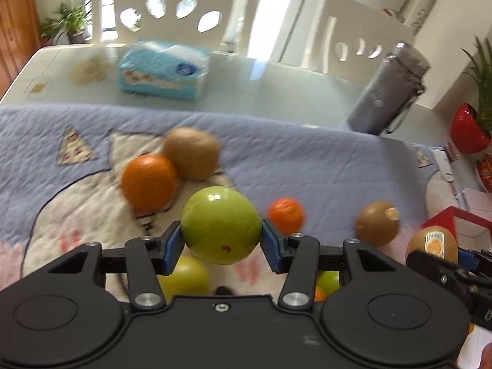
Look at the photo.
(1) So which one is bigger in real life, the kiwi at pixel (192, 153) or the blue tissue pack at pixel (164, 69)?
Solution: blue tissue pack
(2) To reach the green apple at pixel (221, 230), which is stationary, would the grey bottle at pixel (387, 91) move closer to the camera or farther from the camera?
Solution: closer
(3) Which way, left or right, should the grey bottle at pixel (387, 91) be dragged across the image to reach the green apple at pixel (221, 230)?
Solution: left
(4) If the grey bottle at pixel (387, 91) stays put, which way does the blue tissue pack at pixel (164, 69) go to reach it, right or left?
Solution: right
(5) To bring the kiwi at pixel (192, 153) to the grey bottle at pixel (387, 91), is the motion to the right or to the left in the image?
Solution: right
